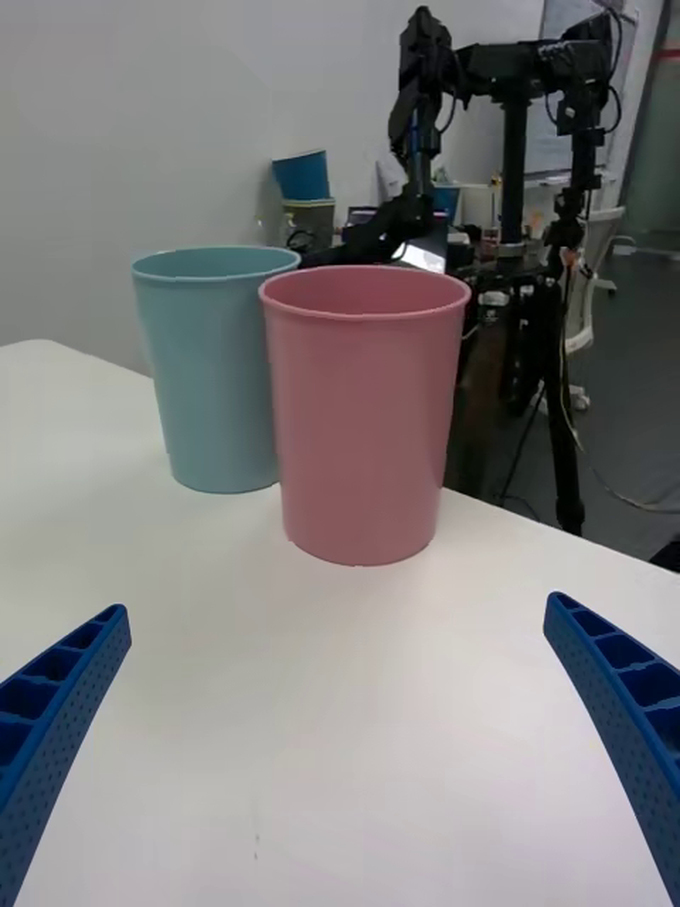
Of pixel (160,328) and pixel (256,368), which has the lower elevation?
It's pixel (256,368).
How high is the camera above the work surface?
The camera is at 32.5 cm.
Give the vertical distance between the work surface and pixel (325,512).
It's 5.1 cm up.
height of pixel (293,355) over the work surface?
It's 18.4 cm up.
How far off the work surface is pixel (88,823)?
Its height is 0.0 cm.
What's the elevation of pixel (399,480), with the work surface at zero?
It's 8.5 cm up.
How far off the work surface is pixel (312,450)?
It's 10.8 cm up.
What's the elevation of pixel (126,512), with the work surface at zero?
It's 0.0 cm up.
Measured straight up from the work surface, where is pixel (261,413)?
Its height is 8.4 cm.
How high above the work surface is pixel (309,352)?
Its height is 19.0 cm.
